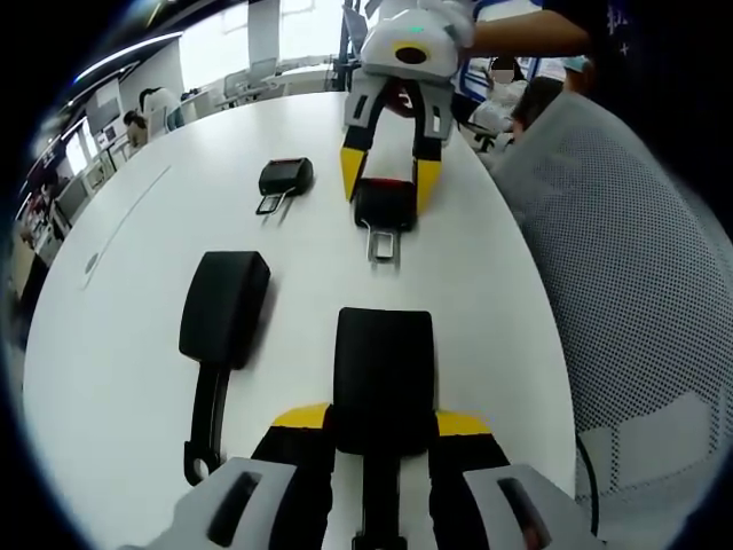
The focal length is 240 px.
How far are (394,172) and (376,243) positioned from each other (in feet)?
0.389

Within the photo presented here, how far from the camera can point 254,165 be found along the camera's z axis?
0.260 metres

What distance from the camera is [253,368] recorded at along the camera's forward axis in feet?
0.437

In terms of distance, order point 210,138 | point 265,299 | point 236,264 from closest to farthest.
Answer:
point 236,264
point 265,299
point 210,138

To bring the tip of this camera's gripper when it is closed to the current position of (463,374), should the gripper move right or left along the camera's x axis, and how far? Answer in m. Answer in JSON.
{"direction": "right", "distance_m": 0.052}

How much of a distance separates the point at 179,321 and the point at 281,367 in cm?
9.8

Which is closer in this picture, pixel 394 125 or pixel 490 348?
pixel 490 348

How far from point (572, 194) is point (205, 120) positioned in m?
0.875

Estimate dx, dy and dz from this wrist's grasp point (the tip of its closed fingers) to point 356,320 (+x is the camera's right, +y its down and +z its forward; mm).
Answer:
(-13, -44, 7)

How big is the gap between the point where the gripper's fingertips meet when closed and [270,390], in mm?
67

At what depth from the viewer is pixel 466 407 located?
130mm

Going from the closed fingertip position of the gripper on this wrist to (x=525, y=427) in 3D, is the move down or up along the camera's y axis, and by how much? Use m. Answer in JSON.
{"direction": "down", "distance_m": 0.031}

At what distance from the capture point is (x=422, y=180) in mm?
195

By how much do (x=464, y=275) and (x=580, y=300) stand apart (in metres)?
0.121

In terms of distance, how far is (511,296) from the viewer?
0.175m

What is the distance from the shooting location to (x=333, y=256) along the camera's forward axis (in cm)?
18.3

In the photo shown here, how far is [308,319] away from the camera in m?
0.154

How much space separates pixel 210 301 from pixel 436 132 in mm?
225

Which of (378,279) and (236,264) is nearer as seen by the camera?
(236,264)

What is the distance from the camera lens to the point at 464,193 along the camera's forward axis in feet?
0.802

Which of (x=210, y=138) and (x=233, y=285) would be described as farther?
(x=210, y=138)

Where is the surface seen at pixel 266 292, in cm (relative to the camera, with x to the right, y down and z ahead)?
(-7.8, 0.0, 16.2)

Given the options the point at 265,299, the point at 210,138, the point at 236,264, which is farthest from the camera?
the point at 210,138

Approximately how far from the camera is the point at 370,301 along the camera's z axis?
0.539ft

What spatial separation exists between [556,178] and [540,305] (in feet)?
0.506

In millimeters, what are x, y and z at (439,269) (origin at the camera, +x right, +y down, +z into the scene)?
(49, -17, 183)

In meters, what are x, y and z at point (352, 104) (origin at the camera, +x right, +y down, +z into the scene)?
(-0.021, -0.168, 0.171)
